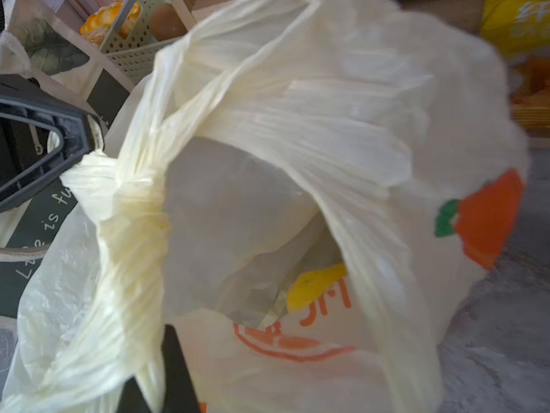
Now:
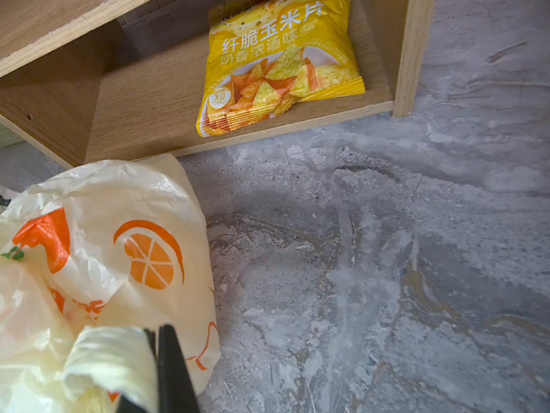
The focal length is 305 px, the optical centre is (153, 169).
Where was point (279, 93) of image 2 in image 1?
out of view
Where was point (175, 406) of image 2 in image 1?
on the gripper
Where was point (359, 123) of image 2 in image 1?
out of view
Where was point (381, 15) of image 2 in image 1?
out of view
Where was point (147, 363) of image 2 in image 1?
moved
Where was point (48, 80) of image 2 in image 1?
hidden
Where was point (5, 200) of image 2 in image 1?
hidden
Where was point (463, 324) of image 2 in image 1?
out of view
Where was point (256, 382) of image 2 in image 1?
out of view
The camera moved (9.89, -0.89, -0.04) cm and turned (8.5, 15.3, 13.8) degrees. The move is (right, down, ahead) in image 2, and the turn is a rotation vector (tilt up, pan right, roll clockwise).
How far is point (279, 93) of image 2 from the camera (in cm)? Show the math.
Same point in image 1: out of view, so can't triangulate
Depth by eye ≈ 24.2 cm
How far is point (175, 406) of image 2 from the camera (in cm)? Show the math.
Same point in image 1: it moves with the camera, so can't triangulate
Depth by eye ≈ 6.3 cm
